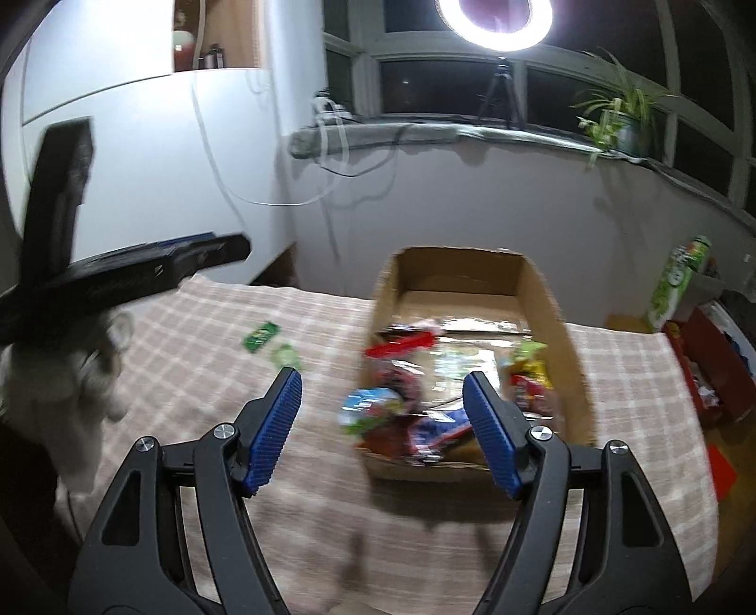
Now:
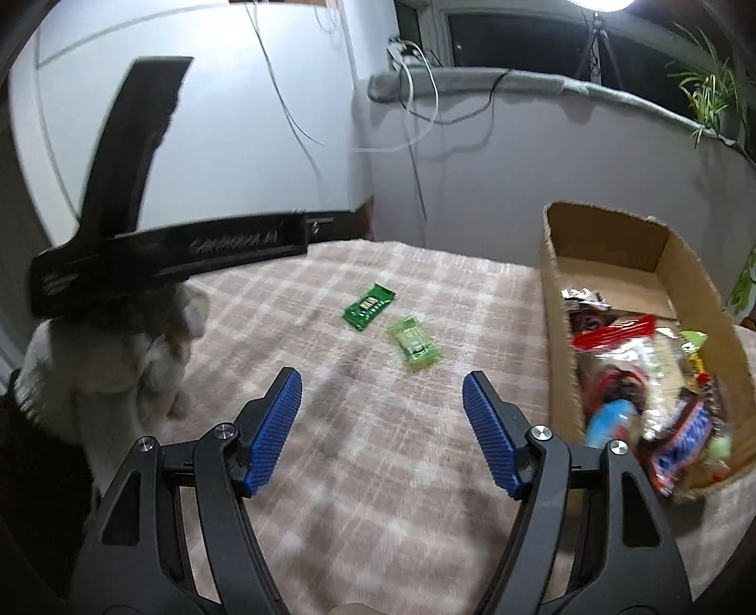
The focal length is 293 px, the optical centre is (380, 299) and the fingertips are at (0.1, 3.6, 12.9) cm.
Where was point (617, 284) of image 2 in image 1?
[469, 309]
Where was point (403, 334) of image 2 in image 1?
[279, 355]
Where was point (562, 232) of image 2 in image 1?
[418, 271]
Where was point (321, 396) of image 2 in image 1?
[224, 396]
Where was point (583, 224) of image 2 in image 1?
[438, 262]
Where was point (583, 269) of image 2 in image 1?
[436, 300]
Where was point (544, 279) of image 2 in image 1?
[376, 310]
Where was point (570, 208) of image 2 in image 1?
[422, 251]
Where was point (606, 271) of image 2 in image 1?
[461, 299]
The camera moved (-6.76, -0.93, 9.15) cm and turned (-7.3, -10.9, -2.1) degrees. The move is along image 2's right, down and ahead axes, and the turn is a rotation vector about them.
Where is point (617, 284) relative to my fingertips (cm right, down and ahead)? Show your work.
Same point in image 1: (469, 309)
Lens distortion: too large to triangulate
Depth by eye: about 21.6 cm
Right of the camera: about 23.2 cm
Down from the camera: about -1.4 cm
Offset = (right, down, depth) - fingertips = (23.2, -1.4, 21.6) - (0.1, 3.6, 12.9) = (23.1, -5.0, 8.7) cm
Would the fingertips close on that exact spot? no
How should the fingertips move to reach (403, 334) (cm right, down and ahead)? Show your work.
Same point in image 1: (279, 355)
Lens distortion: too large to triangulate
Depth by eye: about 22.0 cm
Right of the camera = (x - centre x) * depth / focal length = (403 - 380) * 22.0 / 293 = 1.7 cm
Down from the camera = (y - centre y) * depth / focal length = (334 - 299) * 22.0 / 293 = 2.6 cm
Offset = (right, down, depth) - fingertips = (1.7, 2.6, 22.0) - (0.1, 3.6, 12.9) = (1.6, -1.0, 9.1) cm
Would the fingertips close on that exact spot? no
